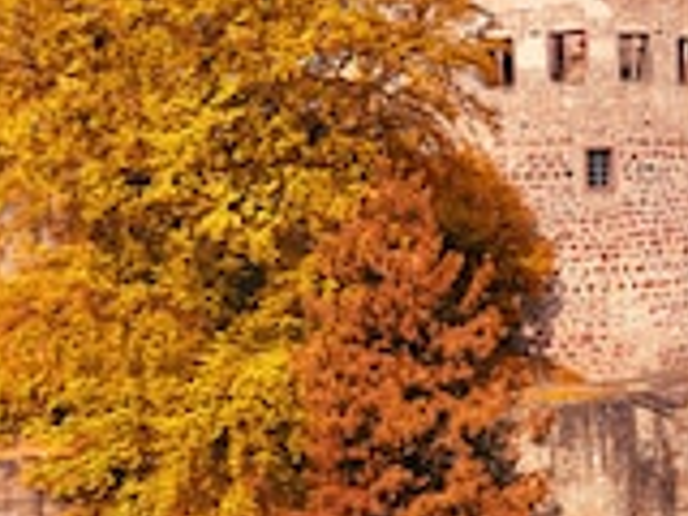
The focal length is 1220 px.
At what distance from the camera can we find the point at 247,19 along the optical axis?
688 inches

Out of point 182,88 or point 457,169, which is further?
point 457,169

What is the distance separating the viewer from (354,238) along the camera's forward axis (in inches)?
649

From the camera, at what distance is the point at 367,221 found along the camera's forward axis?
1674 centimetres

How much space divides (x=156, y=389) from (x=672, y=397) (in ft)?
30.2

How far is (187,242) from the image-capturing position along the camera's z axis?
1760 cm

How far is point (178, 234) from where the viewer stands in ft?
57.9

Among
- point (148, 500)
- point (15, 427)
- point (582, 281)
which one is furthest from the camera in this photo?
point (582, 281)

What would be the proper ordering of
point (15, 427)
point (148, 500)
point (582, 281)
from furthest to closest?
1. point (582, 281)
2. point (15, 427)
3. point (148, 500)

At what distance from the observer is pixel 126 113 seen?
1762 centimetres

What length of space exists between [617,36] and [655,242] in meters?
4.33

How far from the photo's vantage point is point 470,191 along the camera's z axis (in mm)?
22555

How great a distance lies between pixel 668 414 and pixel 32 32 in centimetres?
1221

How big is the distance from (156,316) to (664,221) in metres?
12.4

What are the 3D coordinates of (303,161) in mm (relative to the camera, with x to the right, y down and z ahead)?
(-627, -1460, 18125)

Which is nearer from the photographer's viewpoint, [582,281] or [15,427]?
[15,427]

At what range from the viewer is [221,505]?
55.6 feet

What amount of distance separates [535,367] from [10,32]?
506 inches

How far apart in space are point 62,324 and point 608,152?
12153mm

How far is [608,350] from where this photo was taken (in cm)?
2542

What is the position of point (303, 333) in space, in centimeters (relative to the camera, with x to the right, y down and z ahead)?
(-61, 106, 1773)

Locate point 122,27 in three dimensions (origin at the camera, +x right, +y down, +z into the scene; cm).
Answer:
(-324, -337, 1755)

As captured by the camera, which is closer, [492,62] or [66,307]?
[66,307]
